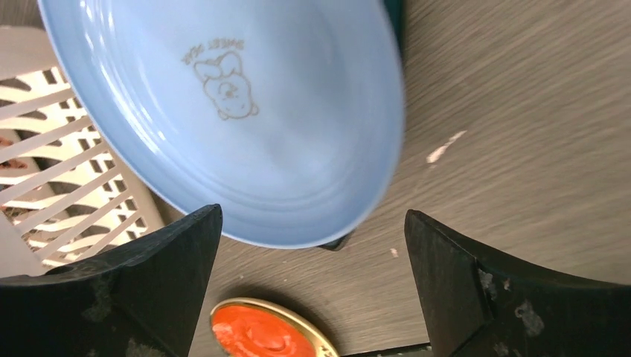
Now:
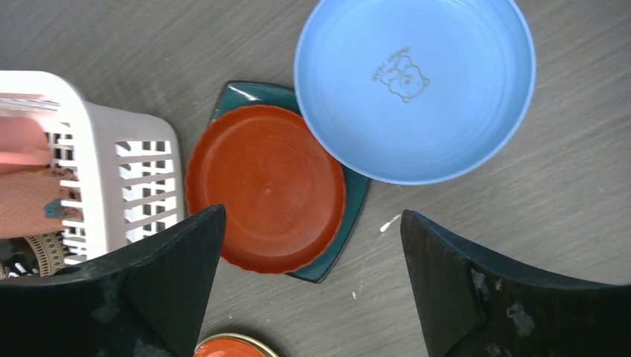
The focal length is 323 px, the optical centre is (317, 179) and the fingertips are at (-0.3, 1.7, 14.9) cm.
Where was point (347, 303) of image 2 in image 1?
[385, 262]
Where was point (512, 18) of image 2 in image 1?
out of view
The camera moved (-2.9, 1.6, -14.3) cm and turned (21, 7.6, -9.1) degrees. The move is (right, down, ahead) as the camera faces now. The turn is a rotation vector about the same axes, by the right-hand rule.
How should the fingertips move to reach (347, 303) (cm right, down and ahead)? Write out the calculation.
Same point in image 1: (385, 262)
Lens distortion: small
With the camera's turn undone = (385, 262) rotated by (-21, -7.6, 9.1) degrees = (323, 414)
Parallax in y = 414 - 303 = 111 px
Pixels from centre = 414 - 179 = 235 px
Depth = (focal length × move down - pixels from centre × move ahead) / parallax = (323 × 1.6 - 235 × (-14.3)) / 111 = (516.8 - (-3360.5)) / 111 = 3877.3 / 111 = 34.9 cm
Right of the camera = (x - centre x) × depth / focal length = (347 - 317) × 34.9 / 323 = 3.2 cm
Down from the camera = (y - centre y) × depth / focal length = (303 - 179) × 34.9 / 323 = 13.4 cm
From the fingertips = (right, down, depth) - fingertips = (3.2, 13.4, 34.9) - (-0.3, 1.7, 14.9) = (3.5, 11.7, 20.0) cm
If I closed now, would that point be between the fingertips? no
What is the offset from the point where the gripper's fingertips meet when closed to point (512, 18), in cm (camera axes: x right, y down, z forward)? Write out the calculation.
Same point in image 1: out of view, so can't triangulate
Depth ≈ 25.4 cm
Right of the camera ≈ 15.6 cm
Down from the camera ≈ -12.8 cm
From the fingertips = (right, down, depth) - fingertips = (15.6, -12.8, 25.4) - (-0.3, 1.7, 14.9) = (15.9, -14.5, 10.5) cm
If I closed now, would that point be between the fingertips? no
